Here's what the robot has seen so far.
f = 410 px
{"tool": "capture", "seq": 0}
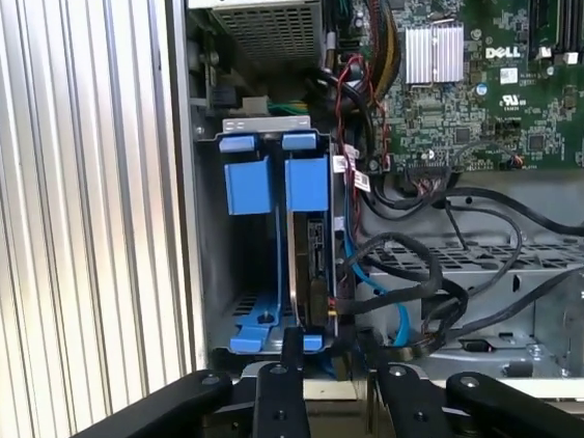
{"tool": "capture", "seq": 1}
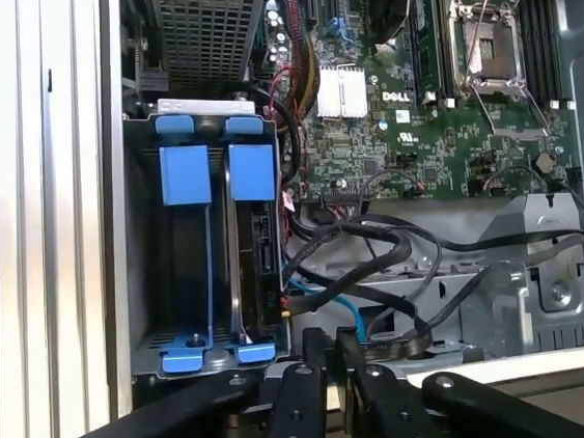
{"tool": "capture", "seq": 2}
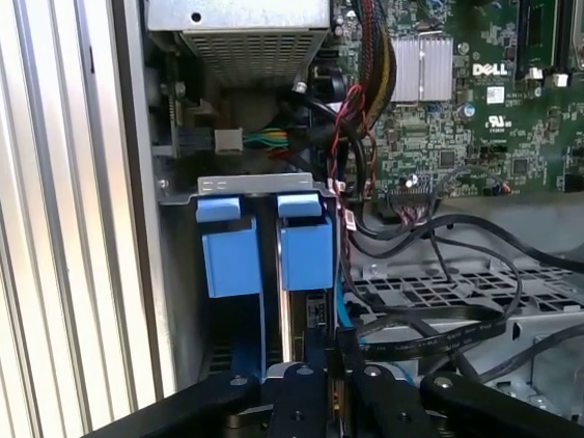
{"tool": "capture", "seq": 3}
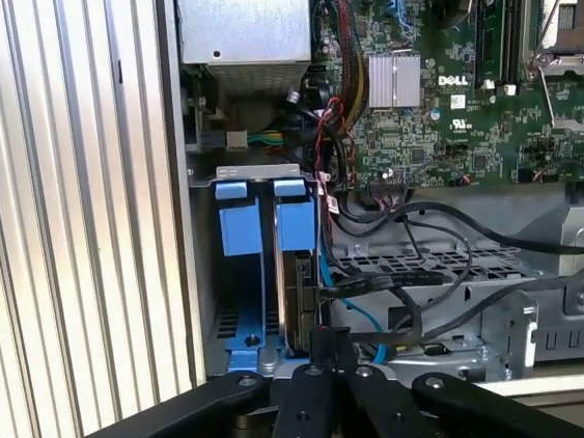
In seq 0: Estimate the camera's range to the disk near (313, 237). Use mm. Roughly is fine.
213 millimetres.
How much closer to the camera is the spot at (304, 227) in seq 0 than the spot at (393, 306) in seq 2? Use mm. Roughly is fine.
48 millimetres.
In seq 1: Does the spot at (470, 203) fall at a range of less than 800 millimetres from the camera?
Yes.
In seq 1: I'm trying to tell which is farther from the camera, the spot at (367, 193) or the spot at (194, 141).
The spot at (367, 193).
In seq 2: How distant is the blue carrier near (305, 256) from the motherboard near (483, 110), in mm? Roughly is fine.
213 millimetres.
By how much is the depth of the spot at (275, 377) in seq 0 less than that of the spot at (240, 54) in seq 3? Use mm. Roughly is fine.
88 millimetres.
